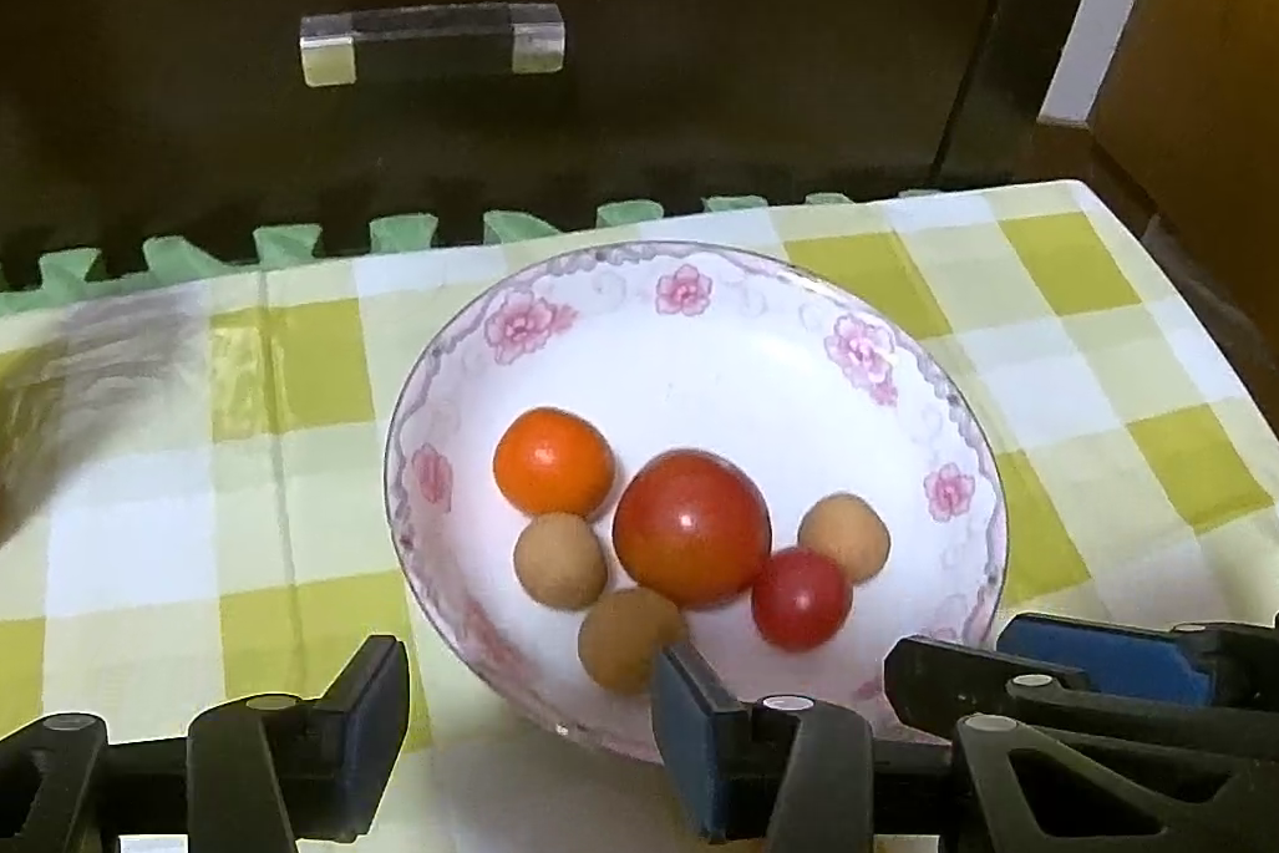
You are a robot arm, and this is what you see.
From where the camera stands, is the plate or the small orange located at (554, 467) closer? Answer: the small orange
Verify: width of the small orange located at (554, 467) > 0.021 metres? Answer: yes
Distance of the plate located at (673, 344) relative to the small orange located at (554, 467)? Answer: ~0.084 metres
